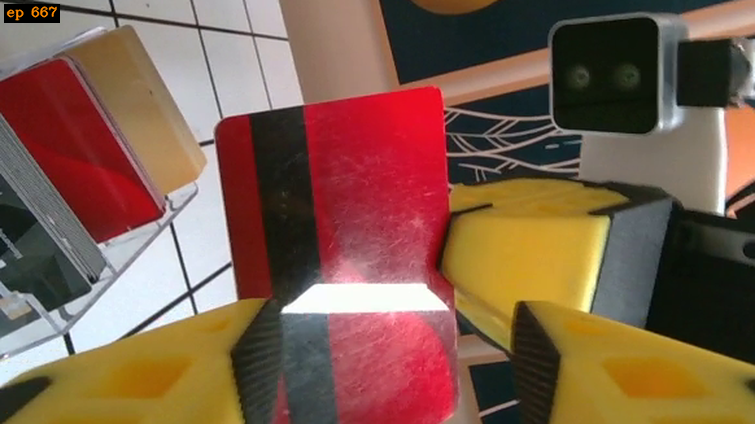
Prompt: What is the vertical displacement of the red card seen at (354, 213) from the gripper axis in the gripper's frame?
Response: 9 mm up

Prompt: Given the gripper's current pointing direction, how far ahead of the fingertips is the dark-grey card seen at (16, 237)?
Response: 93 mm

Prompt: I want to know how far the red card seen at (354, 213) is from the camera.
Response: 110 mm

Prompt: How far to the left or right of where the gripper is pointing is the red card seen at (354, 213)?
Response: 9 mm to the left

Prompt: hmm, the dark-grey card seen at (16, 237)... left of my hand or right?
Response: Left

